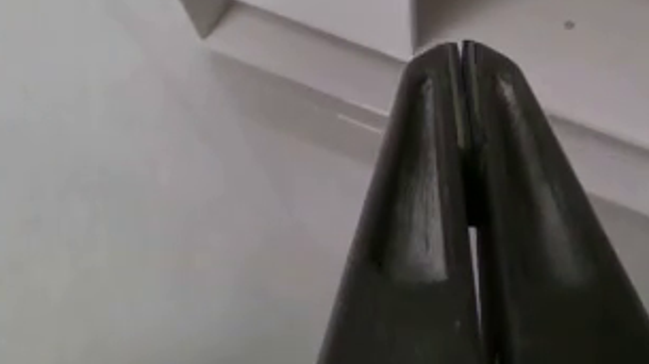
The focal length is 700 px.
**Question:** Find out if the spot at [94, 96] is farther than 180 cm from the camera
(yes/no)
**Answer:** No.

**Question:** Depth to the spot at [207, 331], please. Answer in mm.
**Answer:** About 769 mm.

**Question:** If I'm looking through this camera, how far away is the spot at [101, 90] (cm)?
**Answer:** About 88.7 cm.

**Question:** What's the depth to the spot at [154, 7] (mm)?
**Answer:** About 915 mm.

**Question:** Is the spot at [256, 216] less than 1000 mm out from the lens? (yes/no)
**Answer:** Yes.

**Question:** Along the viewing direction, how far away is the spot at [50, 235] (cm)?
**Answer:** About 83.6 cm.

